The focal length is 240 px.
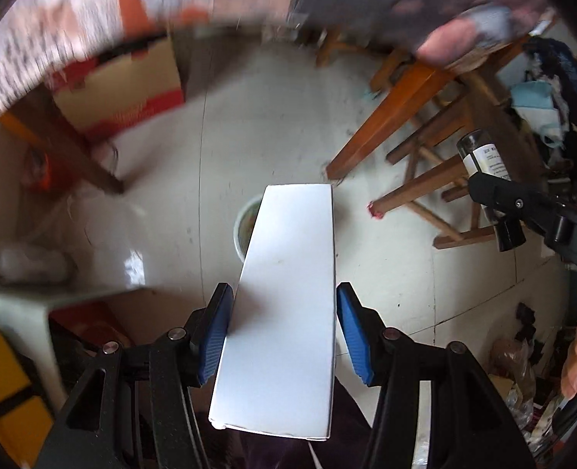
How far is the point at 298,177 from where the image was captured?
0.70 meters

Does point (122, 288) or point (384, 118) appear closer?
point (384, 118)

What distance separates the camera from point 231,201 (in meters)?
0.65

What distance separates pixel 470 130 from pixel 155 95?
82.2 centimetres

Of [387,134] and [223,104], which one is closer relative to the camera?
[387,134]

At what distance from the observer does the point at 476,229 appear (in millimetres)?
561

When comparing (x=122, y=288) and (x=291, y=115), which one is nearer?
(x=122, y=288)

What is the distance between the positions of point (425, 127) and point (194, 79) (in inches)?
31.27

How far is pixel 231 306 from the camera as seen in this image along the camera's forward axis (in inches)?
4.27

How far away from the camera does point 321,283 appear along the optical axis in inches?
4.37

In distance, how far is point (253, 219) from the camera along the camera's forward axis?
539 mm

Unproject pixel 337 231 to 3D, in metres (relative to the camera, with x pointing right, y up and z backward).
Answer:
(0.146, 0.010, -0.692)

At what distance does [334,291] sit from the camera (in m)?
0.11

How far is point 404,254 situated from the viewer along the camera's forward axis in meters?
0.73

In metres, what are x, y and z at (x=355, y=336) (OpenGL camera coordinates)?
(0.026, -0.039, -0.083)

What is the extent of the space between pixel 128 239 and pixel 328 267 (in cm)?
67.0
